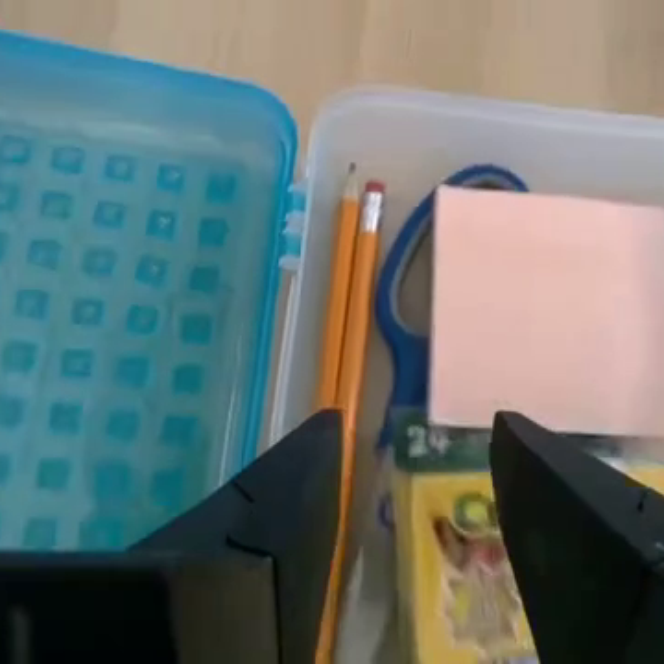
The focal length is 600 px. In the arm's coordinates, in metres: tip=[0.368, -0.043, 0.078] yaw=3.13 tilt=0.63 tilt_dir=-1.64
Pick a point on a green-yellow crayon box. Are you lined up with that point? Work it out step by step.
Green-yellow crayon box: pixel (462, 535)
Going straight down, the gripper lands at: (393, 465)
Error right in the image ≈ 0.015 m
Error up in the image ≈ -0.019 m
Image right, in the arm's axes = (cos(yaw), sin(yaw)) = (cos(3.13), sin(3.13)) = (-1.000, 0.012)
Image up, in the arm's axes = (-sin(yaw), cos(yaw)) = (-0.012, -1.000)
Move = error right × image right + error up × image up = 0.015 × (-1.000, 0.012) + (-0.019) × (-0.012, -1.000) = (-0.015, 0.019) m
New position = tip + move = (0.368, -0.043) + (-0.015, 0.019) = (0.353, -0.024) m
Length of the move = √((-0.015)² + 0.019²) = 0.024 m
Lined up (within 0.02 m)? 0.024 ≥ 0.02, so no
